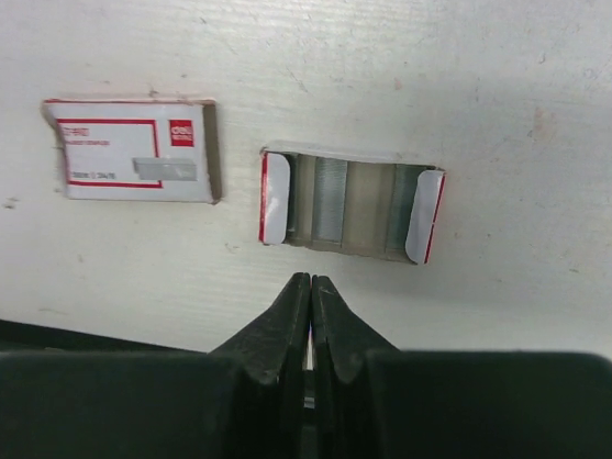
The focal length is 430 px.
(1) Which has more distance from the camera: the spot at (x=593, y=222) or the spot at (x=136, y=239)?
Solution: The spot at (x=136, y=239)
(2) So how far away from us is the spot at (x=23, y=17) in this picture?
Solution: 169 millimeters
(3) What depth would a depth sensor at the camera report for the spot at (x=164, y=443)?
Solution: 29 millimeters
